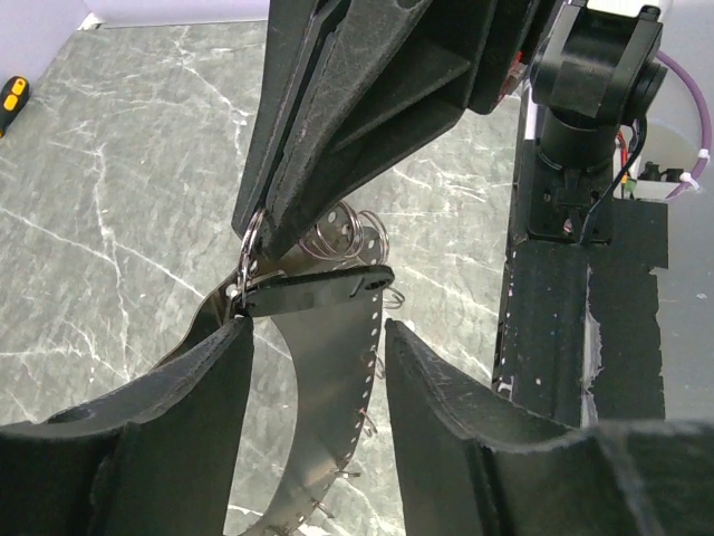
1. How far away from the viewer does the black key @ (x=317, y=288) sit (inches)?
6.1
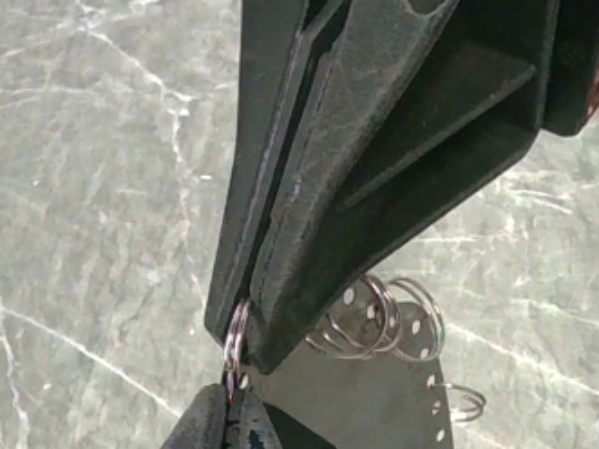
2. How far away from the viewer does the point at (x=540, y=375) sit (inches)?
16.8
